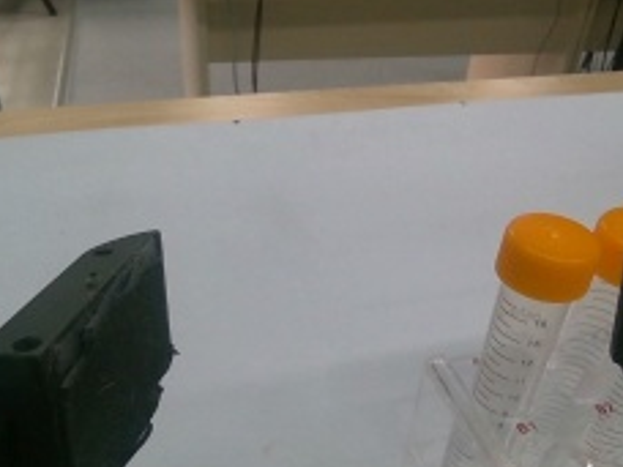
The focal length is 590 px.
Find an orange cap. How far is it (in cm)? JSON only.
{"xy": [550, 249], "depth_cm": 12.5}
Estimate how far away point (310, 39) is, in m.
1.605
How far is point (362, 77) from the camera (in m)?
2.384
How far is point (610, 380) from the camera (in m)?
0.161
